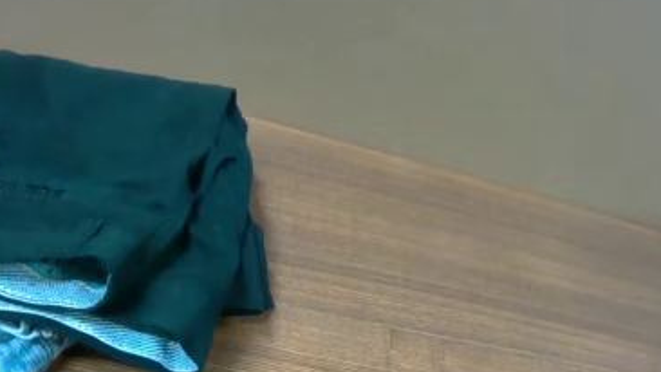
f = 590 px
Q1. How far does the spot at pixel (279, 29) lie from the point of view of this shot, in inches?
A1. 22.8in

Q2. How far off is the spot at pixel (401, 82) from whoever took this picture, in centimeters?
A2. 59.4cm

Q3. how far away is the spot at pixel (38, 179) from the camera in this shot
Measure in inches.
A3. 12.6in

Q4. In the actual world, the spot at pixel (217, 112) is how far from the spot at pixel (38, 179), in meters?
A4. 0.147m

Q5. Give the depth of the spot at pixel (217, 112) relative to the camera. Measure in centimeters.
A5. 43.7cm

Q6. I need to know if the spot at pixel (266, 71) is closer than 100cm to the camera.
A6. yes

